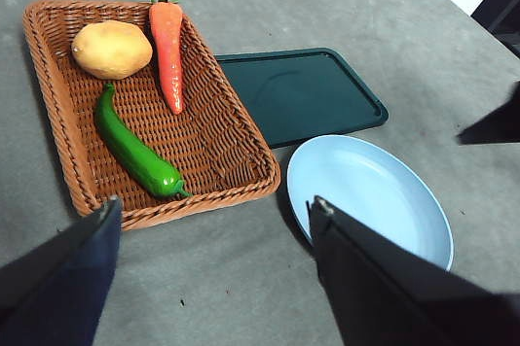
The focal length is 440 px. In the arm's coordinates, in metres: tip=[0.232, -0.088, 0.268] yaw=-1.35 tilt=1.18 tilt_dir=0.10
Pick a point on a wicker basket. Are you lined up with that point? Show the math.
Wicker basket: at (58, 133)
Where the gripper would land, going straight down: below the picture
Offset right in the picture ≈ -0.085 m
Offset up in the picture ≈ 0.188 m
Picture right, in the arm's axes = (cos(yaw), sin(yaw)) = (cos(-1.35), sin(-1.35)) = (0.219, -0.976)
Picture up, in the arm's axes = (-sin(yaw), cos(yaw)) = (0.976, 0.219)
Move = offset right · picture right + offset up · picture up = -0.085 · (0.219, -0.976) + 0.188 · (0.976, 0.219) = (0.165, 0.124) m
New position = tip + move = (0.232, -0.088) + (0.165, 0.124) = (0.397, 0.036) m
Length of the move = √(0.165² + 0.124²) = 0.206 m
Lined up (within 0.02 m)? 0.206 ≥ 0.02, so no
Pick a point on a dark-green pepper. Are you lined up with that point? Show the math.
Dark-green pepper: at (133, 146)
Where the gripper would land, going straight down: below the picture
Offset right in the picture ≈ -0.021 m
Offset up in the picture ≈ 0.207 m
Picture right, in the arm's axes = (cos(yaw), sin(yaw)) = (cos(-1.35), sin(-1.35)) = (0.219, -0.976)
Picture up, in the arm's axes = (-sin(yaw), cos(yaw)) = (0.976, 0.219)
Move = offset right · picture right + offset up · picture up = -0.021 · (0.219, -0.976) + 0.207 · (0.976, 0.219) = (0.197, 0.066) m
New position = tip + move = (0.232, -0.088) + (0.197, 0.066) = (0.429, -0.022) m
Length of the move = √(0.197² + 0.066²) = 0.208 m
Lined up (within 0.02 m)? 0.208 ≥ 0.02, so no
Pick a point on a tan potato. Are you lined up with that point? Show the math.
Tan potato: at (113, 50)
Where the gripper would land, going straight down: below the picture
Offset right in the picture ≈ -0.061 m
Offset up in the picture ≈ 0.310 m
Picture right, in the arm's axes = (cos(yaw), sin(yaw)) = (cos(-1.35), sin(-1.35)) = (0.219, -0.976)
Picture up, in the arm's axes = (-sin(yaw), cos(yaw)) = (0.976, 0.219)
Move = offset right · picture right + offset up · picture up = -0.061 · (0.219, -0.976) + 0.310 · (0.976, 0.219) = (0.289, 0.127) m
New position = tip + move = (0.232, -0.088) + (0.289, 0.127) = (0.521, 0.039) m
Length of the move = √(0.289² + 0.127²) = 0.316 m
Lined up (within 0.02 m)? 0.316 ≥ 0.02, so no
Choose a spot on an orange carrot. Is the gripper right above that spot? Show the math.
Orange carrot: at (168, 54)
Where the gripper would land, going straight down: below the picture
Offset right in the picture ≈ -0.001 m
Offset up in the picture ≈ 0.342 m
Picture right, in the arm's axes = (cos(yaw), sin(yaw)) = (cos(-1.35), sin(-1.35)) = (0.219, -0.976)
Picture up, in the arm's axes = (-sin(yaw), cos(yaw)) = (0.976, 0.219)
Move = offset right · picture right + offset up · picture up = -0.001 · (0.219, -0.976) + 0.342 · (0.976, 0.219) = (0.334, 0.076) m
New position = tip + move = (0.232, -0.088) + (0.334, 0.076) = (0.566, -0.012) m
Length of the move = √(0.334² + 0.076²) = 0.343 m
Lined up (within 0.02 m)? 0.343 ≥ 0.02, so no
